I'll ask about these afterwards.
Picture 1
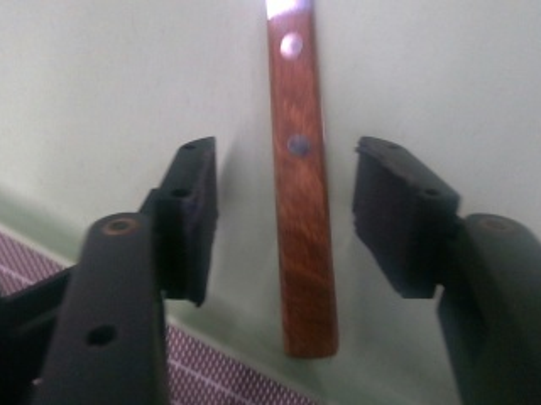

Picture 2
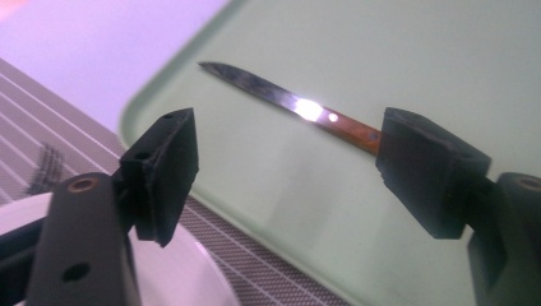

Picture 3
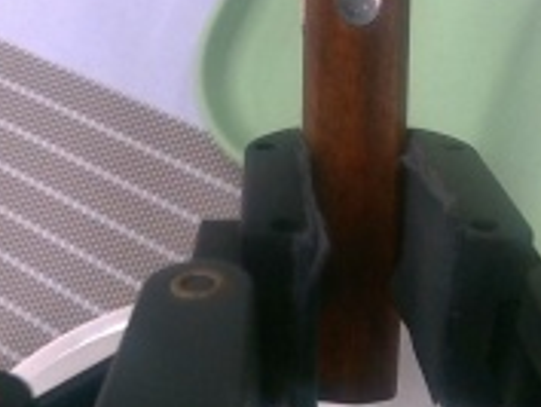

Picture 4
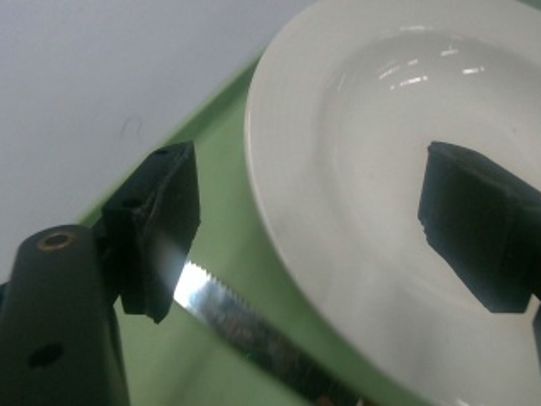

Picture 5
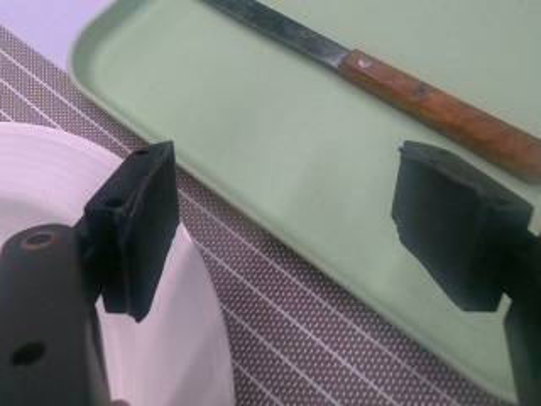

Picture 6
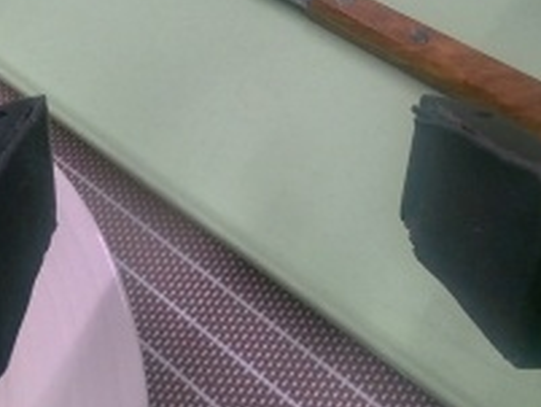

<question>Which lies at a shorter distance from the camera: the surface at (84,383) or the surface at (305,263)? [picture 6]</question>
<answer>The surface at (84,383)</answer>
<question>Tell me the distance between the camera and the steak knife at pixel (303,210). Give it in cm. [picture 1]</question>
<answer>11.0 centimetres</answer>
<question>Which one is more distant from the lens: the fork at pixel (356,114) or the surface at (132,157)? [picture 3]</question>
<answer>The surface at (132,157)</answer>
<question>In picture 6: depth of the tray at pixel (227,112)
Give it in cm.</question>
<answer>18.4 centimetres</answer>
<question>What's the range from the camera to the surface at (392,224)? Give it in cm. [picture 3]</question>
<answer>10.2 centimetres</answer>
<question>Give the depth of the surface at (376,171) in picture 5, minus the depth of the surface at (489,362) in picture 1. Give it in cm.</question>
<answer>9.8 centimetres</answer>
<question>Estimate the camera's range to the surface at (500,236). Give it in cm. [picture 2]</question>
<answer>6.4 centimetres</answer>
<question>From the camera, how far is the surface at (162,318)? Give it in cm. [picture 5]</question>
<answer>11.5 centimetres</answer>
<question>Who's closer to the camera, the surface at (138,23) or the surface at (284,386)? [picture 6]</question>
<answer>The surface at (284,386)</answer>
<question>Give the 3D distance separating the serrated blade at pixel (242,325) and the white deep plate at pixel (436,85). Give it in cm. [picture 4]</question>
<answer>16.4 centimetres</answer>
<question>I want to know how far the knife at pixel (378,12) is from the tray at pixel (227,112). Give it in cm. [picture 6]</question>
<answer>5.8 centimetres</answer>
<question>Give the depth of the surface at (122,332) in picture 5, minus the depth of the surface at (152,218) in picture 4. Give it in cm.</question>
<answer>4.8 centimetres</answer>
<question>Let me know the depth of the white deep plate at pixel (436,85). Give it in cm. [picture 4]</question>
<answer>20.0 centimetres</answer>
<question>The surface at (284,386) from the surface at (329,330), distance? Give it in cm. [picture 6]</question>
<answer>1.9 centimetres</answer>
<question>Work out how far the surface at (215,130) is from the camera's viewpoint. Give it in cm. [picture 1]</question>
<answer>11.3 centimetres</answer>
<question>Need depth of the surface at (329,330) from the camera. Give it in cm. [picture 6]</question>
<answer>15.7 centimetres</answer>
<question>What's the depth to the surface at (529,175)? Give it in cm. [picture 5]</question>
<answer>14.4 centimetres</answer>
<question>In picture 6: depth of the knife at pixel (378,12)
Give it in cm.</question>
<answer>19.0 centimetres</answer>
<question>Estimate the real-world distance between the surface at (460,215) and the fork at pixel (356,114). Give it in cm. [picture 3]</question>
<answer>2.4 centimetres</answer>
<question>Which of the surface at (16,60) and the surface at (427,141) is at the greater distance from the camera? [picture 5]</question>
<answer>The surface at (16,60)</answer>
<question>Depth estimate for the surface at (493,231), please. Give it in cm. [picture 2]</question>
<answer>6.7 centimetres</answer>
